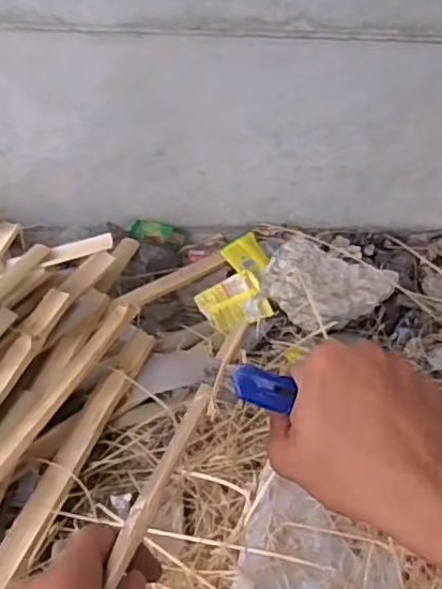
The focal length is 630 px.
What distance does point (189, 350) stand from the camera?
107.4 cm

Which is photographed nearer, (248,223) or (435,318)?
(435,318)

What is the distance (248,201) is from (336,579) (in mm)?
748

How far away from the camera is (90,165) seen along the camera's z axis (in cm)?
119.2

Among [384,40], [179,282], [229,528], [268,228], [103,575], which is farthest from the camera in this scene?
[268,228]

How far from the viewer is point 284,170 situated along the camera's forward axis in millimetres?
1223

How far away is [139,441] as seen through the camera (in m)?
0.952

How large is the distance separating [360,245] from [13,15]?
29.10 inches

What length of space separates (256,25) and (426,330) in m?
0.606

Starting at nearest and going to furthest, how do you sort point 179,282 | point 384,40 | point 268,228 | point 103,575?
1. point 103,575
2. point 384,40
3. point 179,282
4. point 268,228

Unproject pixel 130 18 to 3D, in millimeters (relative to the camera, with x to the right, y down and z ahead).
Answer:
(-145, -439, 1018)

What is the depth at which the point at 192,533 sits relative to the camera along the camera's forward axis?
2.867 ft

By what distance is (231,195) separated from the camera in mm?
1247

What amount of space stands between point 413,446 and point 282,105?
0.908 m

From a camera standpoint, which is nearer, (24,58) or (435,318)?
(24,58)

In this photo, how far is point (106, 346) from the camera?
3.226 feet

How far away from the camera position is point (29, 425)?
34.49 inches

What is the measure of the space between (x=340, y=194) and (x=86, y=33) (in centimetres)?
55.5

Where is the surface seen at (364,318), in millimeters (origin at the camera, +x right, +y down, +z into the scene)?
(264, 44, 1154)

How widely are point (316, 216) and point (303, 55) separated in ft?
1.106

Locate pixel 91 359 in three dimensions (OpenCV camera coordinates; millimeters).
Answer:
(-196, 98, 962)

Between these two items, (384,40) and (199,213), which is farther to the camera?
(199,213)

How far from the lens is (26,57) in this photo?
3.451 feet
